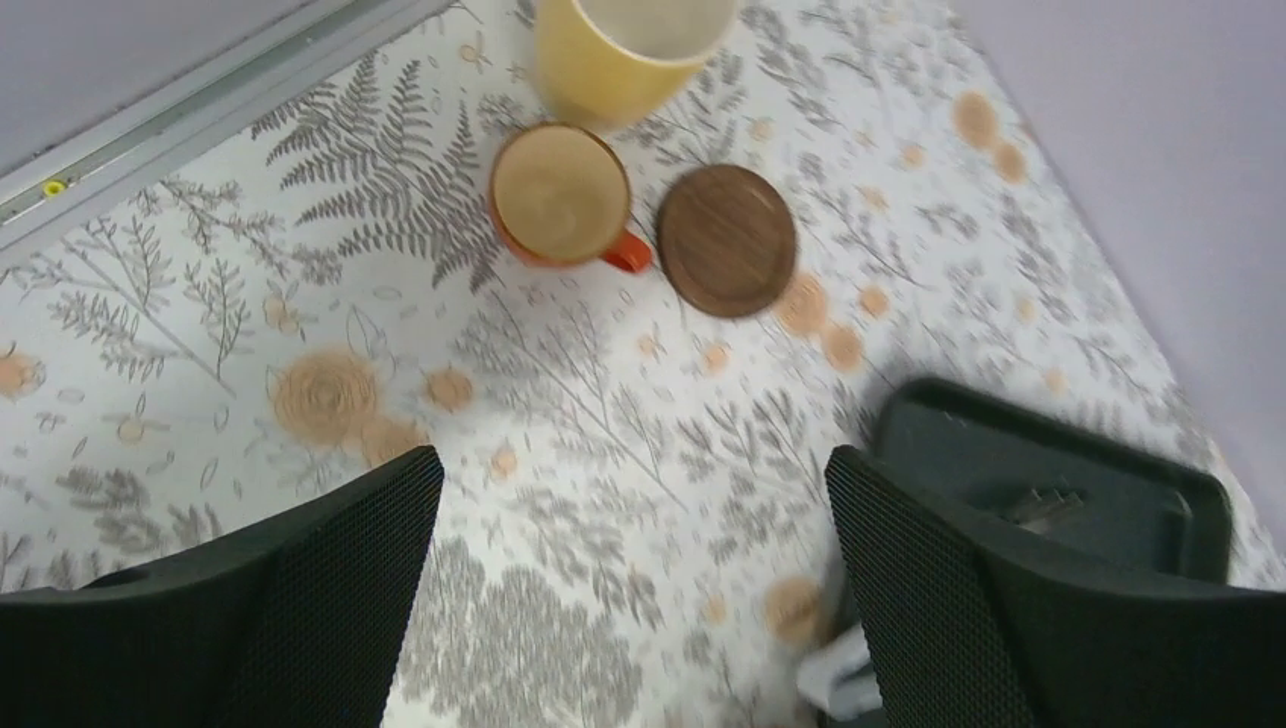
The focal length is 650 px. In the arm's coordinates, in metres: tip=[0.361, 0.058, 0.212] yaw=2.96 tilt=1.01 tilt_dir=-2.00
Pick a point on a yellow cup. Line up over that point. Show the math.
Yellow cup: at (630, 46)
Going straight down, the gripper lands at: (499, 439)
Error right in the image ≈ 0.032 m
Error up in the image ≈ 0.160 m
Image right, in the arm's axes = (cos(yaw), sin(yaw)) = (cos(2.96), sin(2.96)) = (-0.984, 0.181)
Image up, in the arm's axes = (-sin(yaw), cos(yaw)) = (-0.181, -0.984)
Move = error right × image right + error up × image up = 0.032 × (-0.984, 0.181) + 0.160 × (-0.181, -0.984) = (-0.060, -0.152) m
Goal = tip + move = (0.361, 0.058) + (-0.060, -0.152) = (0.301, -0.094) m
Distance to move = √((-0.060)² + (-0.152)²) = 0.163 m
Lined up already (within 0.02 m)? 0.163 ≥ 0.02, so no
